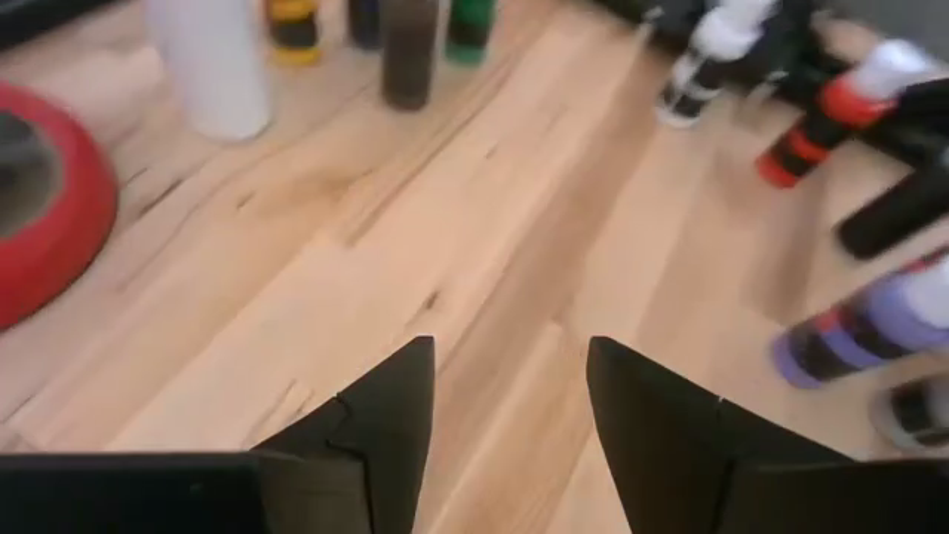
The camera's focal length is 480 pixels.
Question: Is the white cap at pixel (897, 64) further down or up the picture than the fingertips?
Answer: Up

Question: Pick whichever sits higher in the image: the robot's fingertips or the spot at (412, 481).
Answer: The robot's fingertips

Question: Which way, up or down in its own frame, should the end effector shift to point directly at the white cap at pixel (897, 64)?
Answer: up

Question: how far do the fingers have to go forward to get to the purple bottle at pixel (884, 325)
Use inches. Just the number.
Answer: 4

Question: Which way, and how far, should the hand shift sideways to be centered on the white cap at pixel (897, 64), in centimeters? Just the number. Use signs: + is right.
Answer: 22

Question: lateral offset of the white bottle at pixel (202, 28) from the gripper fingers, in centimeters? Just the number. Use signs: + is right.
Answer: -14

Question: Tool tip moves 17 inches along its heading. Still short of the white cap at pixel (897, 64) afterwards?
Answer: No

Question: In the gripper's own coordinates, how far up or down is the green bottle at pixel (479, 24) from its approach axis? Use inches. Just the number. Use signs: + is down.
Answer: -4

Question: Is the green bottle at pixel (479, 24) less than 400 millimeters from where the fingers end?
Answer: Yes

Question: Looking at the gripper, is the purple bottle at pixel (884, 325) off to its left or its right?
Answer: right

